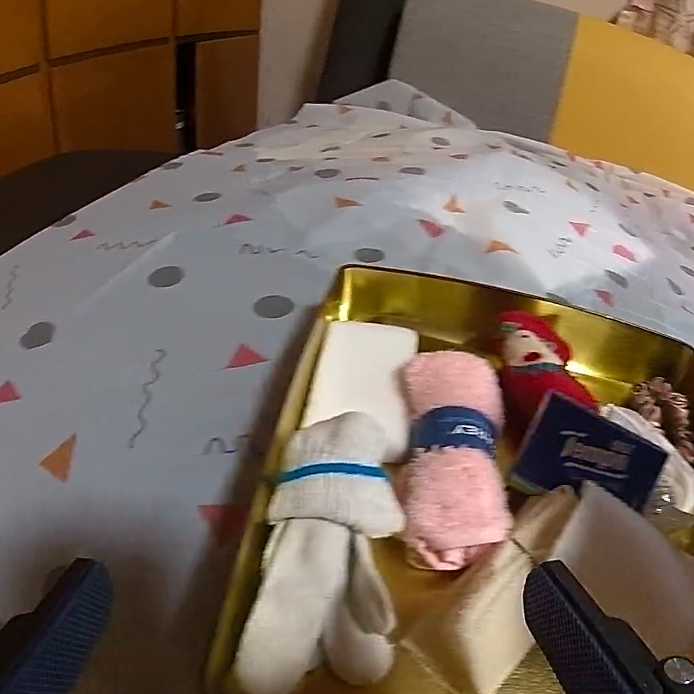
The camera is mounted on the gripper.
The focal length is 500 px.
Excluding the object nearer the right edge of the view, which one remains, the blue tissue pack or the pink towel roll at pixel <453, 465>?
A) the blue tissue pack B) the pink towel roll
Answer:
B)
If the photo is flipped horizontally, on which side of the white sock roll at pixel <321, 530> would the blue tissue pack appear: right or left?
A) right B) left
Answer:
B)
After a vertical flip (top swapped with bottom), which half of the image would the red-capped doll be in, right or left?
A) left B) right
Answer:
B)
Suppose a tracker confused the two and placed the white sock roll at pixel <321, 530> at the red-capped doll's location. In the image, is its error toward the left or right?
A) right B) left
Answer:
A)
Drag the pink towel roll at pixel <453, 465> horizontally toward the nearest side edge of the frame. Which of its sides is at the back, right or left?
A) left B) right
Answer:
A)
